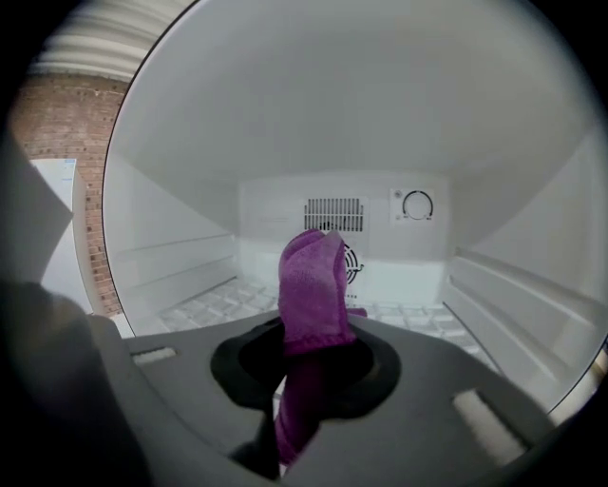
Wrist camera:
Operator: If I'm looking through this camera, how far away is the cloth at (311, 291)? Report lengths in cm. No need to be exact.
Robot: 9
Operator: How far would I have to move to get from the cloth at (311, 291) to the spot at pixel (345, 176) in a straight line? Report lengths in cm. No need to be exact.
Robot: 15
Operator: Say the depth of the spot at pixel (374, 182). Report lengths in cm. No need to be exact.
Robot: 16
